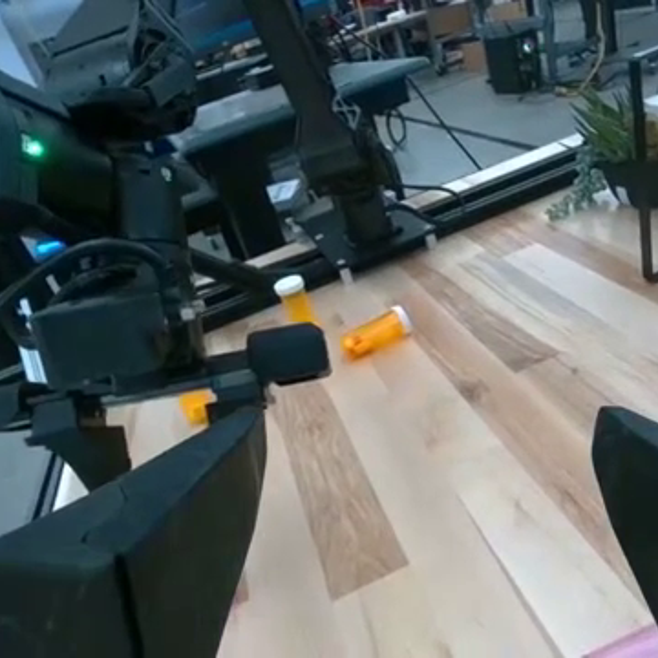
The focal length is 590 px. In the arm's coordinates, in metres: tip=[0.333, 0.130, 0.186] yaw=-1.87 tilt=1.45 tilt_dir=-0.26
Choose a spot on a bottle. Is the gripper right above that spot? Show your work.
Bottle: pixel (388, 328)
Spot straight below the gripper: below the image
Gap right in the image ≈ -0.058 m
Gap up in the image ≈ 0.381 m
Image right, in the arm's axes = (cos(yaw), sin(yaw)) = (cos(-1.87), sin(-1.87)) = (-0.295, -0.956)
Image up, in the arm's axes = (-sin(yaw), cos(yaw)) = (0.956, -0.295)
Move = gap right * image right + gap up * image up = -0.058 * (-0.295, -0.956) + 0.381 * (0.956, -0.295) = (0.381, -0.057) m
New position = tip + move = (0.333, 0.130) + (0.381, -0.057) = (0.714, 0.073) m
Distance to move = sqrt(0.381^2 + (-0.057)^2) = 0.385 m
Lined up (within 0.02 m)? 0.385 >= 0.02, so no
